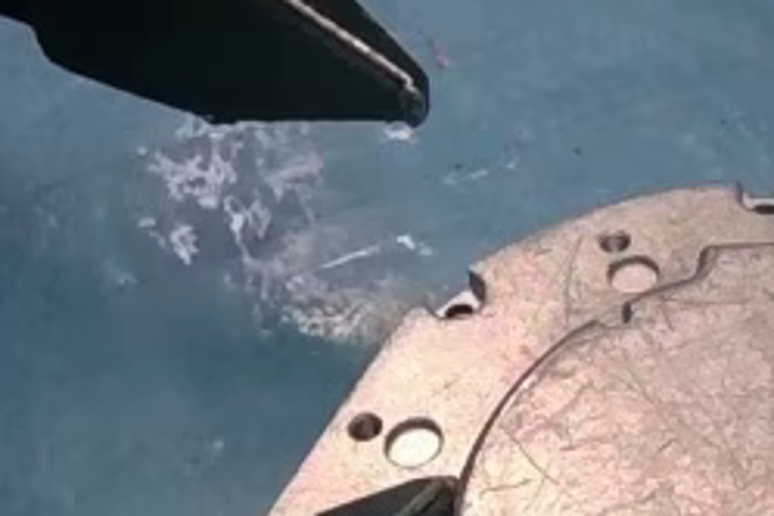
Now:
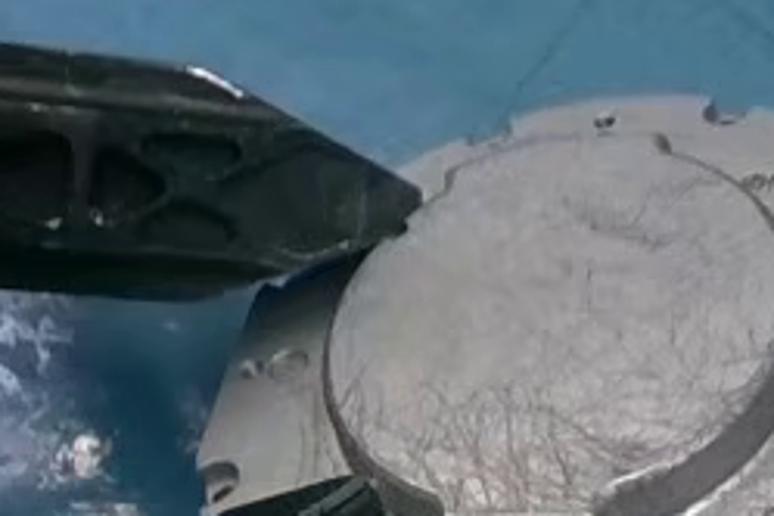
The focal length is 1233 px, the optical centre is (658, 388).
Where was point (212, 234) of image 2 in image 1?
moved
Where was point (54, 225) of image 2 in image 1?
moved
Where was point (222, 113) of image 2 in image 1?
moved
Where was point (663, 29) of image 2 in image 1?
out of view
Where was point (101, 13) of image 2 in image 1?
out of view
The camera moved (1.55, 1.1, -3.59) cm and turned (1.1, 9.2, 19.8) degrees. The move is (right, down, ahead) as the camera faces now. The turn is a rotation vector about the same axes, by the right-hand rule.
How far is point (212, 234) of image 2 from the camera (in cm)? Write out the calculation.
Match in image 1: it moved, so can't triangulate
Depth by eye ≈ 15.6 cm
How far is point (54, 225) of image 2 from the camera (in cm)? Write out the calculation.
Match in image 1: it moved, so can't triangulate
Depth by eye ≈ 14.9 cm
